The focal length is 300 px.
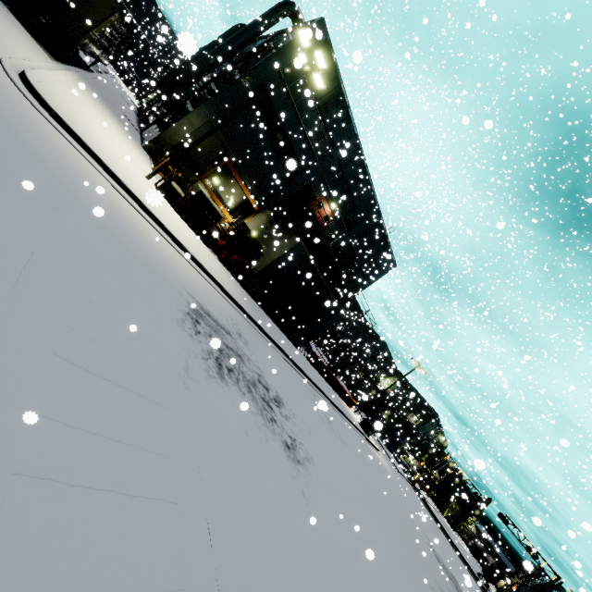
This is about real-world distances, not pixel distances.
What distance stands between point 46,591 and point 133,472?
50.1 inches

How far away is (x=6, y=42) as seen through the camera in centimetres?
937

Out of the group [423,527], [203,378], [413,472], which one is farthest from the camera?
[413,472]

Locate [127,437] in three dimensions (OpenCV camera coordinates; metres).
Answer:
(-2.04, 1.72, 3.58)

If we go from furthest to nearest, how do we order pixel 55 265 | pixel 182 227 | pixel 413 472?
pixel 413 472
pixel 182 227
pixel 55 265

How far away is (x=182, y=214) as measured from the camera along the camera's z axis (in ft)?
51.3

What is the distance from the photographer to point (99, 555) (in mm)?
2520

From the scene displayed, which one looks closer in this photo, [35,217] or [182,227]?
[35,217]

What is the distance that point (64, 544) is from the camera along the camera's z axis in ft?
7.73

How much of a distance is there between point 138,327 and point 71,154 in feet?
20.1

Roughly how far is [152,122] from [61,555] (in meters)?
30.8

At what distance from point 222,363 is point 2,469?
5.76 metres

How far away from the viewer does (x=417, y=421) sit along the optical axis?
2982 inches

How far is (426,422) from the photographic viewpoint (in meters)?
76.7

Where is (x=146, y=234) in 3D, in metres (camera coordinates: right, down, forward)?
(-4.76, -1.96, 9.42)

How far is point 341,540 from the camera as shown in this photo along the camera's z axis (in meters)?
7.54

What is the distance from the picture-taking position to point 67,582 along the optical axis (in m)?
2.23

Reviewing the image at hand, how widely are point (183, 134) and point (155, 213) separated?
12443 mm

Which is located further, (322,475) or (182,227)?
(182,227)

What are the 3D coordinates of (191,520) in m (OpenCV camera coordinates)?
(-1.28, 2.76, 3.64)

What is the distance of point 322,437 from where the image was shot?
13.2m

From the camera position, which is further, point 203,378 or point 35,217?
point 203,378

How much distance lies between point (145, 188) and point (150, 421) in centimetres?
1126
